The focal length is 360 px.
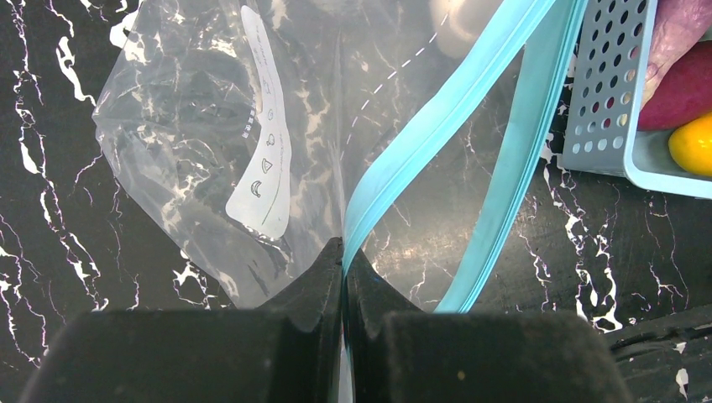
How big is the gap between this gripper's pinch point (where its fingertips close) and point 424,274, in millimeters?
186

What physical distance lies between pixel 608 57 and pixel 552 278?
183 millimetres

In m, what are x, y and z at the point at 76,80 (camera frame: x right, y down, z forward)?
(-0.226, -0.103, 0.296)

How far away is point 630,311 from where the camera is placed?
1.069 ft

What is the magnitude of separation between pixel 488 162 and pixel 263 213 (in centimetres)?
19.8

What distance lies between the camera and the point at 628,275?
1.060 feet

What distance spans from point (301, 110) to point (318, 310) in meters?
0.251

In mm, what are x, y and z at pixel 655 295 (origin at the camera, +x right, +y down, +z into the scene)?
(278, 82, 325)

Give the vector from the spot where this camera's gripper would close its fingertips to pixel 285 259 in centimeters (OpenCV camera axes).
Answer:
(-5.2, 2.9, 16.4)

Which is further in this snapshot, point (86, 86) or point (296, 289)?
point (86, 86)

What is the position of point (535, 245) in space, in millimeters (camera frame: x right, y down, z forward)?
(164, 36, 319)

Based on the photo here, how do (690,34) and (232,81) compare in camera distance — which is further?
(232,81)

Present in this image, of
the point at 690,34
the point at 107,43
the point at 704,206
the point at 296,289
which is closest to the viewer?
the point at 296,289

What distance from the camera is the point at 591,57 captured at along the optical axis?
11.25 inches

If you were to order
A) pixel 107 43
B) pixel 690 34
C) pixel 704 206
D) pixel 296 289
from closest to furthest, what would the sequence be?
1. pixel 296 289
2. pixel 690 34
3. pixel 107 43
4. pixel 704 206

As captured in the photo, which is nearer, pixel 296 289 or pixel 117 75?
pixel 296 289

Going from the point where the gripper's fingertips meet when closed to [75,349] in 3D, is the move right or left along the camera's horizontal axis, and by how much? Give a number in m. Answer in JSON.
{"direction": "left", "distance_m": 0.022}

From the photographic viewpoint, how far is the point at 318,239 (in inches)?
12.31

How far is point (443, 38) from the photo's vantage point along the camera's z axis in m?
0.276

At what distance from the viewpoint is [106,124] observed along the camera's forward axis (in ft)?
0.984

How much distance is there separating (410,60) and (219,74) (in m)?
0.159

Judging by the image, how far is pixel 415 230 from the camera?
0.315 metres

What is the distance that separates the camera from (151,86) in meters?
0.299

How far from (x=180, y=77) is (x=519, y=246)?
12.74 inches

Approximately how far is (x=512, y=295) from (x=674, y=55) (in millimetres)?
208

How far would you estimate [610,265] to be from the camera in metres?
0.322

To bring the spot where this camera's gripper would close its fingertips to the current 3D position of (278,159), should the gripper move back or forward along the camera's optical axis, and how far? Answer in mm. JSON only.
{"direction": "forward", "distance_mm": 157}
